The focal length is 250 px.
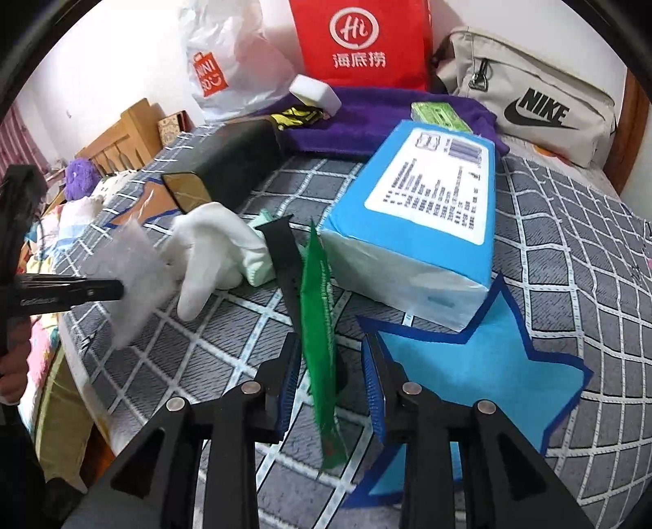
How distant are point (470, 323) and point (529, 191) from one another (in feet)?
0.57

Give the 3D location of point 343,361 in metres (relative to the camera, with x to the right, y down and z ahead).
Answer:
(0.007, 0.048, 0.136)

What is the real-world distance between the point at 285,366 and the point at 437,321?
9.6 centimetres

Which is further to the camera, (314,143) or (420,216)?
(314,143)

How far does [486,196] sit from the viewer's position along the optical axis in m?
0.12

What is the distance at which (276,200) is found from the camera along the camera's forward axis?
9.05 inches

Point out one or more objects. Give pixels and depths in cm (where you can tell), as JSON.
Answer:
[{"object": "blue tissue pack", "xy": [432, 212], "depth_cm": 11.7}, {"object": "black strap", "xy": [285, 261], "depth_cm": 17.0}, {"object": "purple towel", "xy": [367, 118], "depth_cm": 32.3}, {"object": "green packet", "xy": [320, 309]}, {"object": "white sponge", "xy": [316, 92], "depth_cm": 25.9}, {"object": "Nike bag", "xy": [530, 102]}]

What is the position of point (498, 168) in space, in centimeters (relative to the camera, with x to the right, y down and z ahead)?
(20.0, -12.9, 23.0)

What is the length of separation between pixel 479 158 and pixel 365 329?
5.70 inches

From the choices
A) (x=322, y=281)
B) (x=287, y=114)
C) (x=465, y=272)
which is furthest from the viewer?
(x=287, y=114)

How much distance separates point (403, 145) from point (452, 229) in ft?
0.28

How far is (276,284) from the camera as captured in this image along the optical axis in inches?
6.84

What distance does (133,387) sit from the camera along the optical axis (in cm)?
13.6

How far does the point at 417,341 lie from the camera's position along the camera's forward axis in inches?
5.41

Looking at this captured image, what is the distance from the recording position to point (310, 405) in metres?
0.13

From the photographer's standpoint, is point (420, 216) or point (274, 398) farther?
point (420, 216)

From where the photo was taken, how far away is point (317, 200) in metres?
0.22

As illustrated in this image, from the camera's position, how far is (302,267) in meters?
0.17
